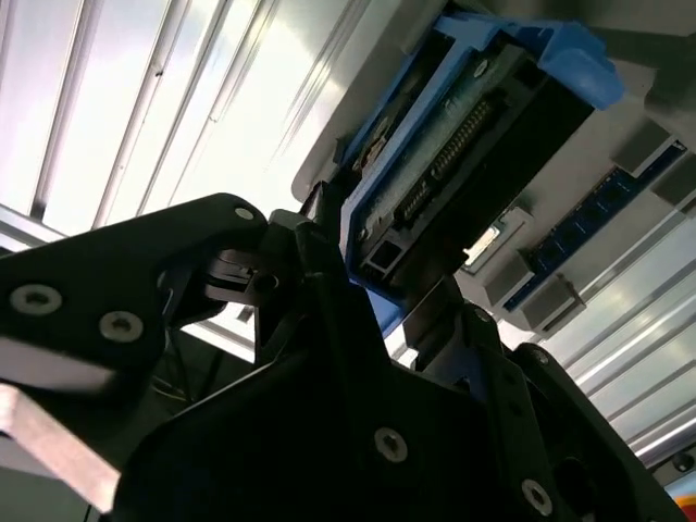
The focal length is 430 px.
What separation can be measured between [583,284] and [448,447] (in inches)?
10.42

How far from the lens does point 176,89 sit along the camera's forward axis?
24.8cm

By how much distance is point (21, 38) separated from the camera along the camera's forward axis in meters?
0.24

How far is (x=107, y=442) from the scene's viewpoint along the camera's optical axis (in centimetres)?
6.2

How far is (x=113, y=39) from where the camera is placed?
0.770 ft

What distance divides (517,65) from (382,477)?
8.9 cm

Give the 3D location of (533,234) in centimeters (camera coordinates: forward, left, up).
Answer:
(27.8, -12.1, 1.5)

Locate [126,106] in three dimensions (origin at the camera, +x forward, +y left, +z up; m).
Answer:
(0.254, 0.131, 0.090)

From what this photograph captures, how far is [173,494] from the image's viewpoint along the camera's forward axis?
5.4cm

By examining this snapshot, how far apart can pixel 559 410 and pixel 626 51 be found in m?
0.11

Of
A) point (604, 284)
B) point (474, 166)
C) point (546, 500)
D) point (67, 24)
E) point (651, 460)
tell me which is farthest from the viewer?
point (651, 460)

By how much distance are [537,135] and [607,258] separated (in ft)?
0.75

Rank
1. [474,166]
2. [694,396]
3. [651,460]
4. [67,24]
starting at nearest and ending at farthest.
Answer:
1. [474,166]
2. [67,24]
3. [694,396]
4. [651,460]

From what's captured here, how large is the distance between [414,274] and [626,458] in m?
0.06

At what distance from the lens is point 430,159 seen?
113 mm

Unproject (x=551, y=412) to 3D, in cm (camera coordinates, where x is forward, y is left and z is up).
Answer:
(10.5, -5.1, -3.8)

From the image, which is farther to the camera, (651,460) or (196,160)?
(651,460)

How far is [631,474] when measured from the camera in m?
0.09

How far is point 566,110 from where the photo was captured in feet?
0.31

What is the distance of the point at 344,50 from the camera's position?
23.2cm

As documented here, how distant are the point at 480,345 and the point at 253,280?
0.191ft

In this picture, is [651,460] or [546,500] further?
[651,460]
